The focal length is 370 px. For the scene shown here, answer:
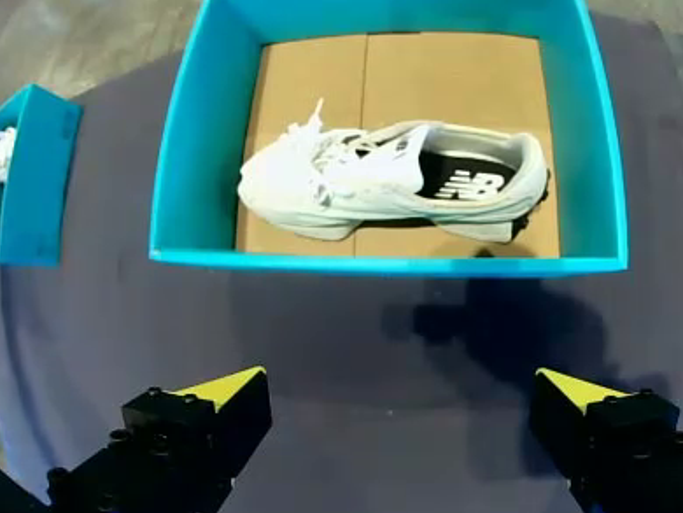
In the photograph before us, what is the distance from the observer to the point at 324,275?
0.391 metres

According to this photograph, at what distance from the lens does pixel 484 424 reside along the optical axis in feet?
1.108

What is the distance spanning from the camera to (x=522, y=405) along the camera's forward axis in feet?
1.078

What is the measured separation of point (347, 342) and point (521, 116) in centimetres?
30.7

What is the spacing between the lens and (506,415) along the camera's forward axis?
332mm

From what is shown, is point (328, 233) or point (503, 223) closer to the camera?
point (503, 223)

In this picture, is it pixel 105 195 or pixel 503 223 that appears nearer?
pixel 503 223

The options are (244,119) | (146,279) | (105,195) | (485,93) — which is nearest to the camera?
(485,93)

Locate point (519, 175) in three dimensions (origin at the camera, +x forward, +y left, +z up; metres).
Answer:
(0.237, -0.126, 0.058)

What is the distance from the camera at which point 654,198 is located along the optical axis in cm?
30.0

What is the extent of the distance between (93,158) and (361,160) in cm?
51.9

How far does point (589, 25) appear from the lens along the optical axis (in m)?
0.206

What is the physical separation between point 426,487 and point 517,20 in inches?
21.35

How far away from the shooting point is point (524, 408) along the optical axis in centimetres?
32.8

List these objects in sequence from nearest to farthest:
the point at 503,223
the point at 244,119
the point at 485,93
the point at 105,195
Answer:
the point at 503,223, the point at 485,93, the point at 244,119, the point at 105,195

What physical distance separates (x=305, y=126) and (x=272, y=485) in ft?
1.353

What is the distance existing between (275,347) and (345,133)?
242mm

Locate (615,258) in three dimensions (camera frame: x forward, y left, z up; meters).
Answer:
(0.196, -0.181, -0.003)

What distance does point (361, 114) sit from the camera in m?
0.390

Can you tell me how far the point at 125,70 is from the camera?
1627 mm

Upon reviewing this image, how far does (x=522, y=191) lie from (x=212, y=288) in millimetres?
353

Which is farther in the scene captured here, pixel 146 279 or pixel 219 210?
pixel 146 279

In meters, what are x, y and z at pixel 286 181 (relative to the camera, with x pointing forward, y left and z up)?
(0.320, 0.050, 0.066)
